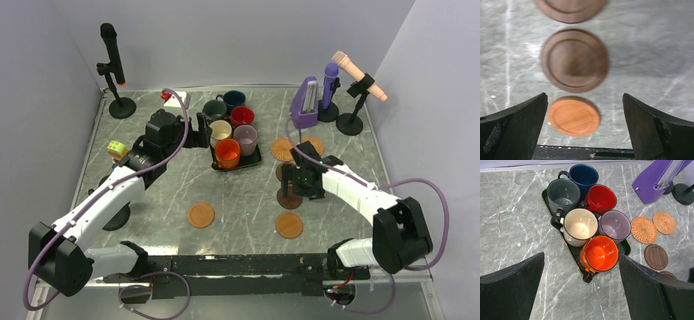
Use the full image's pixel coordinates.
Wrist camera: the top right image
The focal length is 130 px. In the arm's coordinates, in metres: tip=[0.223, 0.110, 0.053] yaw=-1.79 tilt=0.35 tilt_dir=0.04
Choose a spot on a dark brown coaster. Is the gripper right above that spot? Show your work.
Dark brown coaster: pixel (574, 60)
Spot straight below the gripper: (588, 77)
Error right in the image ≈ -0.018 m
Error up in the image ≈ 0.026 m
Image right, in the arm's axes = (cos(yaw), sin(yaw)) = (cos(-1.79), sin(-1.79)) = (-0.217, -0.976)
Image up, in the arm's axes = (-sin(yaw), cos(yaw)) = (0.976, -0.217)
Move = error right · image right + error up · image up = -0.018 · (-0.217, -0.976) + 0.026 · (0.976, -0.217) = (0.029, 0.012) m
Goal = tip + move = (0.223, 0.110) + (0.029, 0.012) = (0.252, 0.122) m
Length of the move = √(0.029² + 0.012²) = 0.031 m
Lined up (within 0.02 m)? 0.031 ≥ 0.02, so no
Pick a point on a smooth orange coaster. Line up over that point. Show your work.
Smooth orange coaster: pixel (574, 116)
Spot straight below the gripper: (588, 77)
Error right in the image ≈ -0.023 m
Error up in the image ≈ -0.074 m
Image right, in the arm's axes = (cos(yaw), sin(yaw)) = (cos(-1.79), sin(-1.79)) = (-0.217, -0.976)
Image up, in the arm's axes = (-sin(yaw), cos(yaw)) = (0.976, -0.217)
Move = error right · image right + error up · image up = -0.023 · (-0.217, -0.976) + (-0.074) · (0.976, -0.217) = (-0.067, 0.039) m
Goal = tip + move = (0.223, 0.110) + (-0.067, 0.039) = (0.156, 0.149) m
Length of the move = √((-0.067)² + 0.039²) = 0.078 m
Lined up before the move (within 0.02 m)? 0.078 ≥ 0.02, so no
